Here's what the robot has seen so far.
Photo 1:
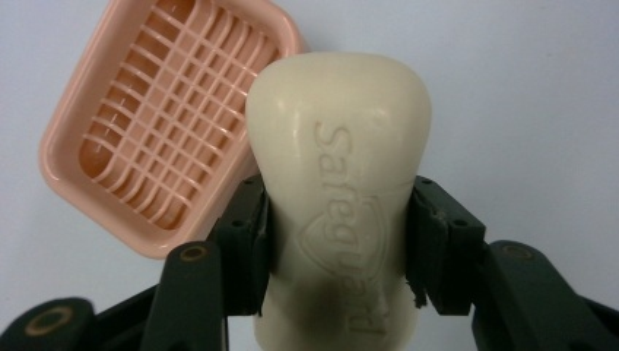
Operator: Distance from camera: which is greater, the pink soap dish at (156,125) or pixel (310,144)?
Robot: My answer is the pink soap dish at (156,125).
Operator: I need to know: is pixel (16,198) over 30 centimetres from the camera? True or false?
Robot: false
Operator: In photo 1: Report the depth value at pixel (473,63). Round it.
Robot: Roughly 15 centimetres from the viewpoint.
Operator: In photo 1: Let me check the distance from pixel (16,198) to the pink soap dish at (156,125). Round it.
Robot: Roughly 11 centimetres.
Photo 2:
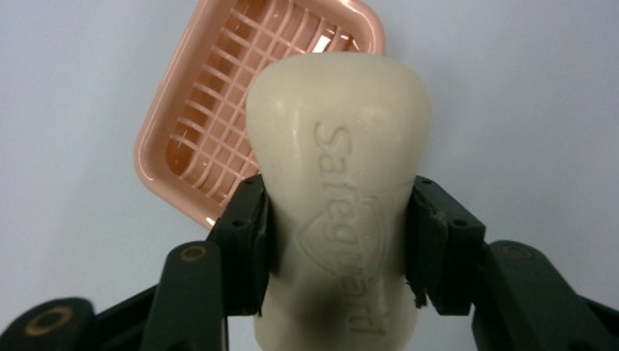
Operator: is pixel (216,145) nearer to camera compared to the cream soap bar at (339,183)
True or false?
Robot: false
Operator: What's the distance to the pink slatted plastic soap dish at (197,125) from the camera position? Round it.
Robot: Somewhere near 16 centimetres.
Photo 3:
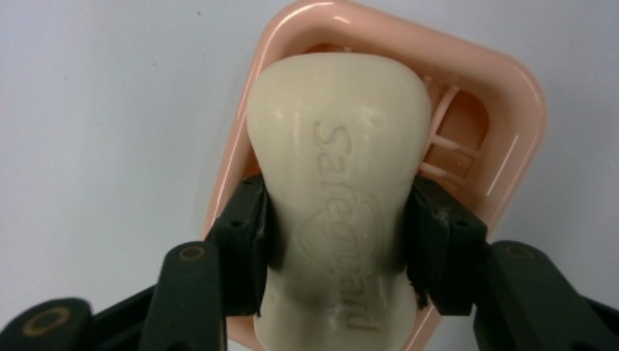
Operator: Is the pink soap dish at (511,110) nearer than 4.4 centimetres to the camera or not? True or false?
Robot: false
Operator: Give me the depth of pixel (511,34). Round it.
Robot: Pixel (511,34) sits about 11 centimetres away.
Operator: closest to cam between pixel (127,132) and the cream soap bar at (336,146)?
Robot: It looks like the cream soap bar at (336,146) is nearer.
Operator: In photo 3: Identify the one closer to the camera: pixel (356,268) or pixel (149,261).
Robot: Looks like pixel (356,268).
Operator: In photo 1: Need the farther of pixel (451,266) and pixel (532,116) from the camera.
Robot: Pixel (532,116) is more distant.
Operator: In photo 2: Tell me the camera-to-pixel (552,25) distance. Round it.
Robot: 14 centimetres from the camera.
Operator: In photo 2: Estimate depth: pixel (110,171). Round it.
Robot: Roughly 20 centimetres from the viewpoint.
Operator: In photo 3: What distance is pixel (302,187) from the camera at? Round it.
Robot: The camera is 7 centimetres from pixel (302,187).
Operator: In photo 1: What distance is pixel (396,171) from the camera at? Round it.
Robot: Looks like 7 centimetres.
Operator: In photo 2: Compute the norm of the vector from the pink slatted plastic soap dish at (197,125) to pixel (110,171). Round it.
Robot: Roughly 8 centimetres in a straight line.
